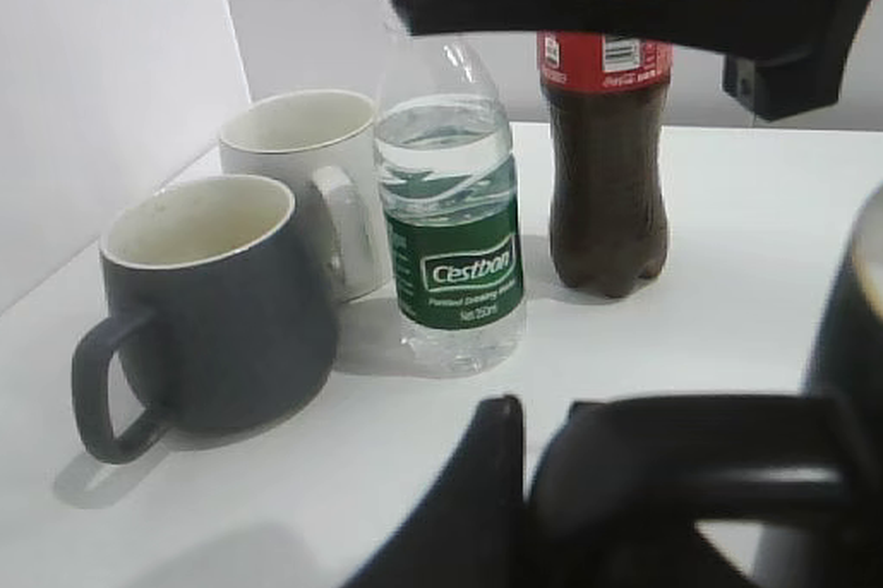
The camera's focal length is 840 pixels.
Operator: I'm about to grab the dark grey mug at pixel column 216, row 307. How wide is it? (Unit: inches) Just the number.
Robot: 4.0
Operator: So which is further, the cola bottle at pixel column 606, row 158 or the dark grey mug at pixel column 216, row 307?
Robot: cola bottle
Operator: What's the depth to the white mug at pixel column 307, row 168? (Unit: inches) Just the number.
Robot: 16.0
